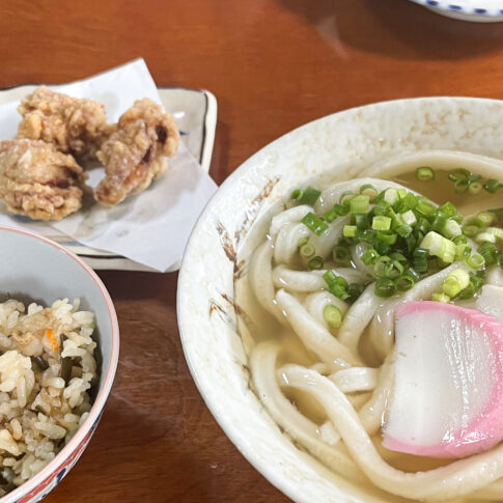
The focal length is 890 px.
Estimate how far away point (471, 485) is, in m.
0.25
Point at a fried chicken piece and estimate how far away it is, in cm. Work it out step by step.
Location: (136, 151)
Opposite edges: (105, 204), (162, 108)
Apparent size = √((162 − 105)² + (204 − 108)²) = 112 px
Actual size ≈ 4.4 cm
Depth = focal length × actual size ÷ apparent size = 890 × 4.4 ÷ 112 = 35.0 cm
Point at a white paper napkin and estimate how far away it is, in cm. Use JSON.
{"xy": [115, 228], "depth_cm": 34.3}
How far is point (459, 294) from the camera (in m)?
0.28
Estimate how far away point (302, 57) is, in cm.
41.3
